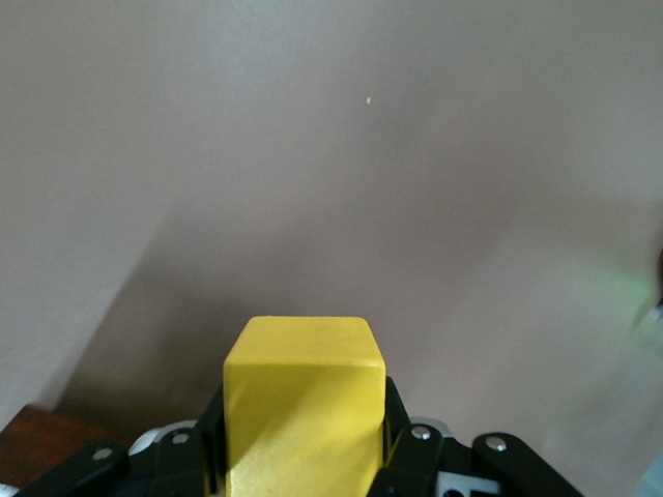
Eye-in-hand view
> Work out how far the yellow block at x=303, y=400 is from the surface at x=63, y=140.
34.3 centimeters
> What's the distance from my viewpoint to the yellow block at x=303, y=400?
12.4 centimeters
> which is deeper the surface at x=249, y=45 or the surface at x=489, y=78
the surface at x=489, y=78
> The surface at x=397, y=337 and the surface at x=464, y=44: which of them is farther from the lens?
the surface at x=397, y=337
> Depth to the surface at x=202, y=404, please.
43.0 centimeters
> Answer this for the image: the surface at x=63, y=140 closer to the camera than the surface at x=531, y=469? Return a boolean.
false
